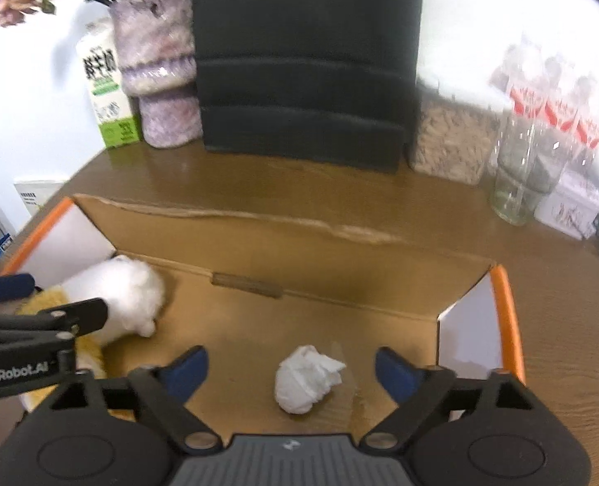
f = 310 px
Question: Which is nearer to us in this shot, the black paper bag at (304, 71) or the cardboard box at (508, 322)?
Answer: The cardboard box

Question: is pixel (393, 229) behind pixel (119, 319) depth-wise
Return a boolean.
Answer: True

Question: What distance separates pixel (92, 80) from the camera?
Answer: 36.3 cm

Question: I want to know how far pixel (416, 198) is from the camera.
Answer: 32.8 cm

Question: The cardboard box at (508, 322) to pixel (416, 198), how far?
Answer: 22.0 cm

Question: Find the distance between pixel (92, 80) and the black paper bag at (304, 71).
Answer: 35.0 cm

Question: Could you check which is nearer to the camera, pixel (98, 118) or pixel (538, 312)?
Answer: Pixel (538, 312)

